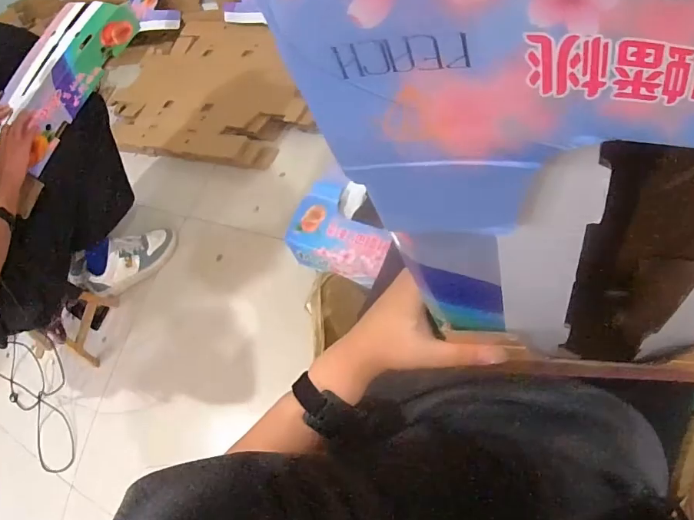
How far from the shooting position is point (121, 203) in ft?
3.651

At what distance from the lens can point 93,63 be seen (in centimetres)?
84.3

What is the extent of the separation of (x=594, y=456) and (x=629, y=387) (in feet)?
0.299

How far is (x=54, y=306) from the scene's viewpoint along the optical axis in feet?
2.896

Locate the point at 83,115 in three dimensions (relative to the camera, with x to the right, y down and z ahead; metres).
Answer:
(-0.577, -0.333, 0.884)

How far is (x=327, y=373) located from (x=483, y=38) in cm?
32.5

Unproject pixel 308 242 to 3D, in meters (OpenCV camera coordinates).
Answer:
(-0.065, -0.030, 0.807)

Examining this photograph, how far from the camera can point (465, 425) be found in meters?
0.376

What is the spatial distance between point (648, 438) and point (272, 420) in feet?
1.174

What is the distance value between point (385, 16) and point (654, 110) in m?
0.077

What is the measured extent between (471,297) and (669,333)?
0.139 m

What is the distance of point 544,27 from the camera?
0.320 ft

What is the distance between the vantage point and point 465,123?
5.25 inches

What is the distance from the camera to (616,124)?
0.377 feet

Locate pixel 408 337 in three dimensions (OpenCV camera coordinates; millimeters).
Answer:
(48, 60, 361)

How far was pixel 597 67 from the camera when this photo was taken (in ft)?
0.336

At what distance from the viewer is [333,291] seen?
53.7cm
